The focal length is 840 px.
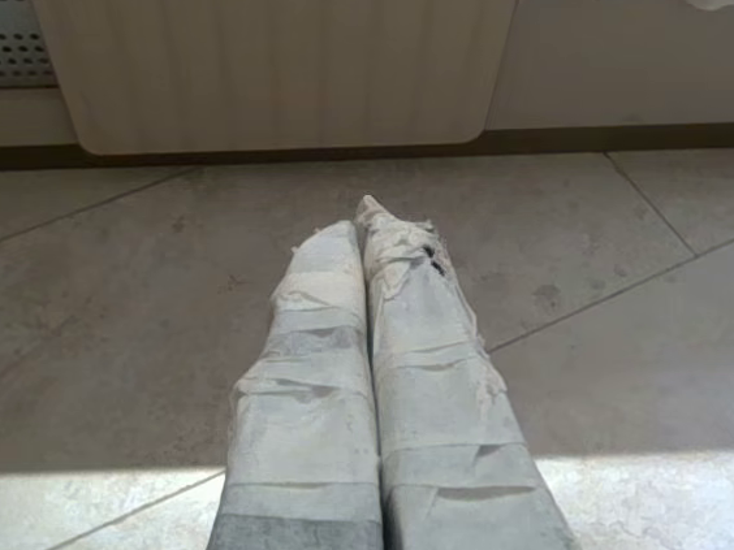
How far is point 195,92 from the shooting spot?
799 mm

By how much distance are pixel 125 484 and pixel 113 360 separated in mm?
125

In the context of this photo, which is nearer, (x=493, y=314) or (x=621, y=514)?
(x=621, y=514)

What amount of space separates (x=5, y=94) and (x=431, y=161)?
0.45 meters

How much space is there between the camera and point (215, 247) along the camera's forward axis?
2.834ft

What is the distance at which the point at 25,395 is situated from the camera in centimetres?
76.3

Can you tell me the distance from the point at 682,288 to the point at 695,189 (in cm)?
13.2

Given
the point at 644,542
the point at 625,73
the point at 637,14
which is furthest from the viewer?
the point at 625,73

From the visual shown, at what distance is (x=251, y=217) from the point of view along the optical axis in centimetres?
88.7

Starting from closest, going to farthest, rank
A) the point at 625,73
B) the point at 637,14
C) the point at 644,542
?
1. the point at 644,542
2. the point at 637,14
3. the point at 625,73

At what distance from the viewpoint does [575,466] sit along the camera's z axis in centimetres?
75.7

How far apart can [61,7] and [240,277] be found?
0.998 feet

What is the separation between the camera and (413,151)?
945 millimetres

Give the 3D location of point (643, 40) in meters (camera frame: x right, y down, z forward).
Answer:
(0.256, -0.219, 0.812)

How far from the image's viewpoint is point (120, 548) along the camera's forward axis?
69.3 centimetres

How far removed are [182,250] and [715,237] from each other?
0.55 metres

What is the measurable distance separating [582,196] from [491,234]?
0.11 meters

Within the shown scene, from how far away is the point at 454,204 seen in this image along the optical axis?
0.91m

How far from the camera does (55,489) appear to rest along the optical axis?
28.21 inches

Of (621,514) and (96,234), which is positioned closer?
(621,514)

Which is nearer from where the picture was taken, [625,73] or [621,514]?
[621,514]

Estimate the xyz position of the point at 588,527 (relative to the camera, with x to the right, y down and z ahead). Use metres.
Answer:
(0.187, 0.215, 0.731)

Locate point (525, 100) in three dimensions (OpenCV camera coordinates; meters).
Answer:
(0.157, -0.177, 0.869)
